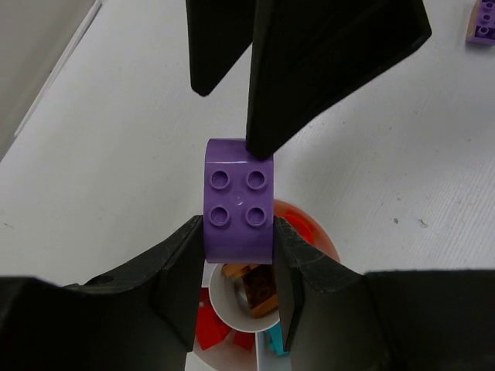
Operator: Counting pixel rows from the top of the image, which of the purple lego at column 237, row 207 or the brown brick at column 261, row 290 has the higher row index?
Options: the brown brick | the purple lego
Robot: the brown brick
Operator: If this photo were converted to a disparity image with closer points shown lighter, which would be darker, the brown brick at column 261, row 290 or the purple lego at column 237, row 207?
Options: the brown brick | the purple lego
Robot: the brown brick
